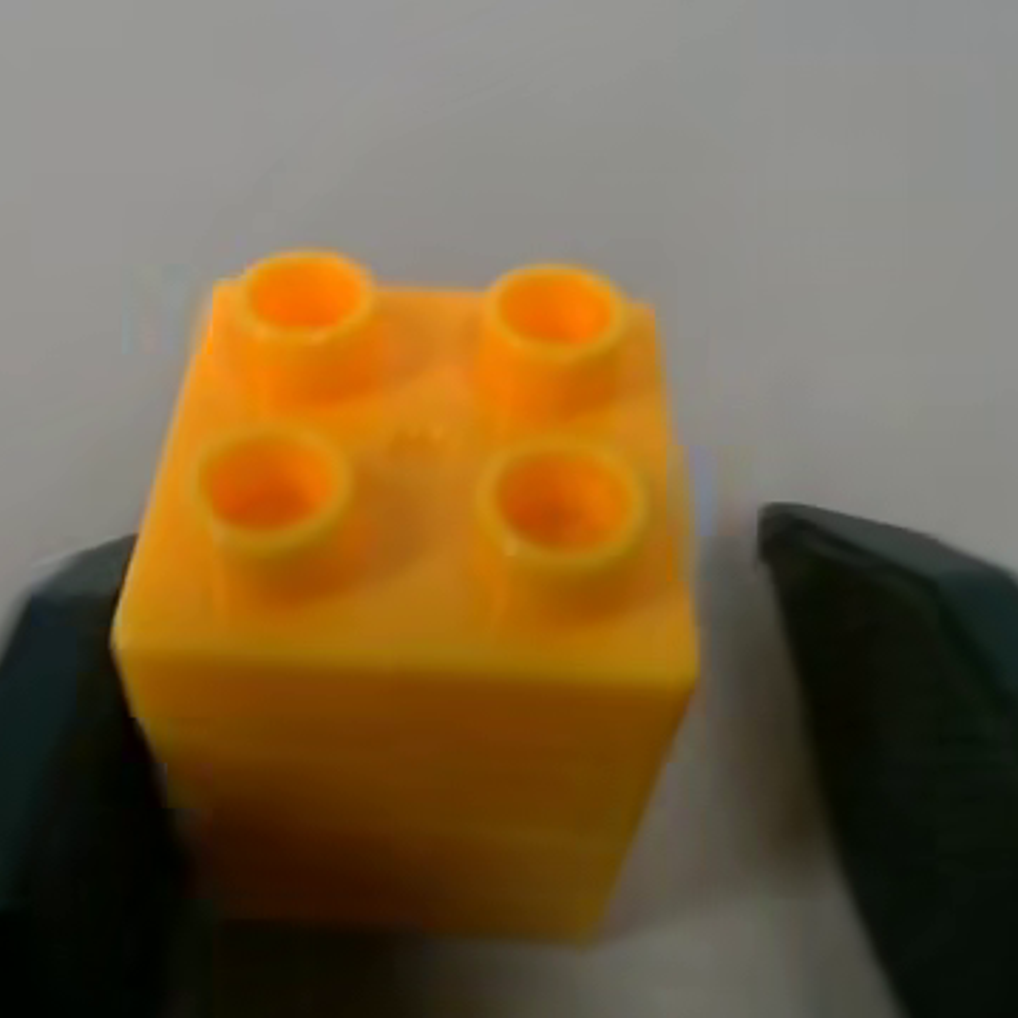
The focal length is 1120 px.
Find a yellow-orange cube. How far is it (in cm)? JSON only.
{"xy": [404, 639], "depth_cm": 6.1}
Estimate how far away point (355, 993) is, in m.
0.081
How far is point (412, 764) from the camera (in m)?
0.067
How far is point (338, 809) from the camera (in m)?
0.071
